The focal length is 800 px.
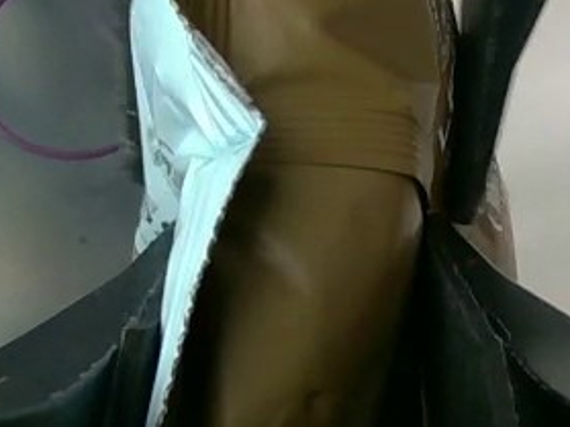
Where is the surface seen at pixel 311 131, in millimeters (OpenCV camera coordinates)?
(4, -11, 111)

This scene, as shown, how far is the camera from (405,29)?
0.397ft

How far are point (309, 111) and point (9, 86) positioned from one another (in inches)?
26.12

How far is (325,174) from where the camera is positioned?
0.11 metres

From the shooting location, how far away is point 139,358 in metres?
0.09

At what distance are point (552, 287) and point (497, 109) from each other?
371 millimetres

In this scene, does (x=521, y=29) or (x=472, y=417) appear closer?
(x=472, y=417)

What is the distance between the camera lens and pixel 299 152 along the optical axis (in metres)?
0.11

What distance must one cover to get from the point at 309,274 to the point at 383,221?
1.4 cm

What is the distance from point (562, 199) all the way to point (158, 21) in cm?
46.7

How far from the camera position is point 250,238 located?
10.9cm

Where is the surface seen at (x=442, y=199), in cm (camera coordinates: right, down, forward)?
(3.1, -0.3, 15.7)

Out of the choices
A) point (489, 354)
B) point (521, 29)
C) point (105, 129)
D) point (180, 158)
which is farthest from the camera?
point (105, 129)

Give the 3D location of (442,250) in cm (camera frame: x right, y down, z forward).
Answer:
(2.3, 0.5, 11.9)

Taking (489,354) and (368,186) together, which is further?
(368,186)

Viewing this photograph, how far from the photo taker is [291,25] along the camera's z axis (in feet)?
0.36

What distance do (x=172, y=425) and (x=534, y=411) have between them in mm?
45

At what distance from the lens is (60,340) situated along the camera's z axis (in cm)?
9.0

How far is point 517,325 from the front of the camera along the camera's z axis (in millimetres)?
90

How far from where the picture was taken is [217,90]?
0.10 m

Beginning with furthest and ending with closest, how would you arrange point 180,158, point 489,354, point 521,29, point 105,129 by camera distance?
point 105,129 → point 521,29 → point 180,158 → point 489,354

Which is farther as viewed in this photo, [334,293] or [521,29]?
[521,29]

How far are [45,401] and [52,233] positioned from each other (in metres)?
0.59
